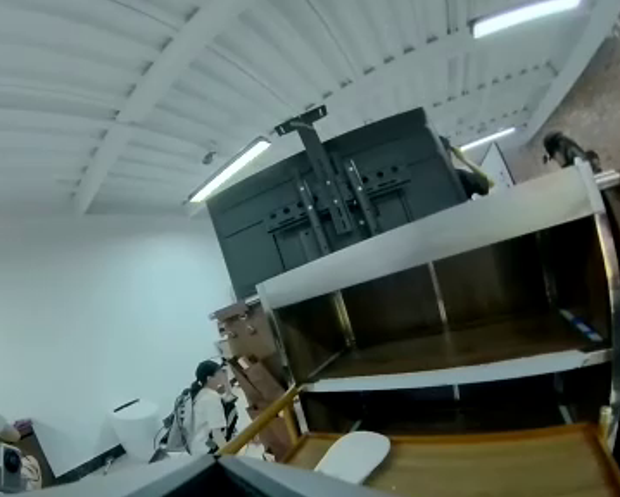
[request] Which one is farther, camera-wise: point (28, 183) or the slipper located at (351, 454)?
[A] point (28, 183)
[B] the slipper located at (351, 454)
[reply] A
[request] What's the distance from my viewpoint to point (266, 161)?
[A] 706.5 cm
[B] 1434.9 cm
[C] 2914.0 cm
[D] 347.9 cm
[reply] D
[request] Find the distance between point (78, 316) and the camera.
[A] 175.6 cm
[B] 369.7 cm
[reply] A
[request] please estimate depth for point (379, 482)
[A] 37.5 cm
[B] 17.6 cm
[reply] A
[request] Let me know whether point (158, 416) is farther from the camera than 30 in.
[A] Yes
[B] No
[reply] A
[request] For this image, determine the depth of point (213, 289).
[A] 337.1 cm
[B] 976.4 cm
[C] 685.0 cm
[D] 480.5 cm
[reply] A
